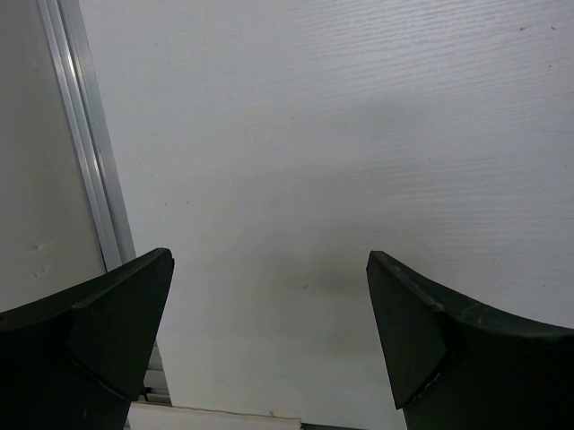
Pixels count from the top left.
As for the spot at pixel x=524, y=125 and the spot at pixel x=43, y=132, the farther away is the spot at pixel x=43, y=132.
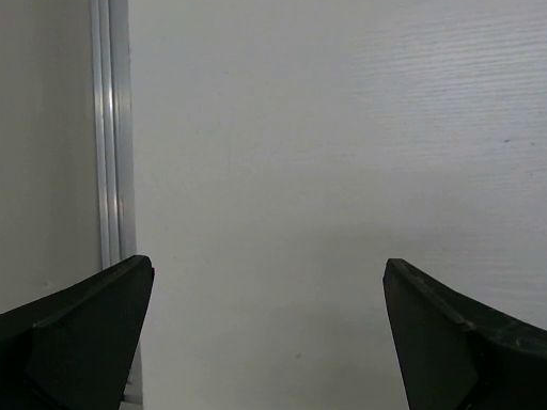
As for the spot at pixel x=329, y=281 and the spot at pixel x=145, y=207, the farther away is the spot at pixel x=145, y=207.
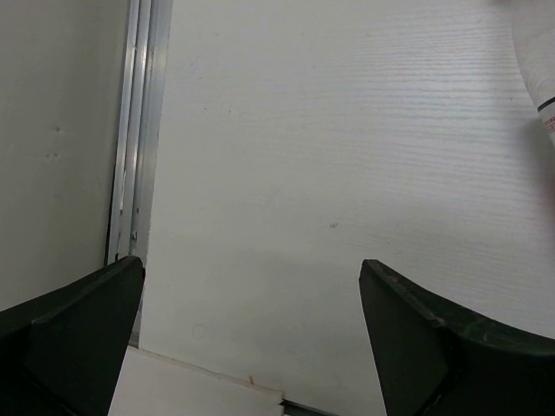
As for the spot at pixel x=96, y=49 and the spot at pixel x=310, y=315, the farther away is the spot at pixel x=96, y=49.
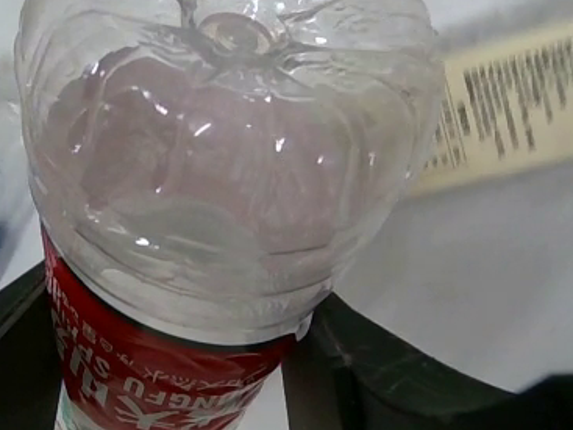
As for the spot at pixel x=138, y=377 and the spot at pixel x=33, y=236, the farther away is the spot at pixel x=33, y=236.
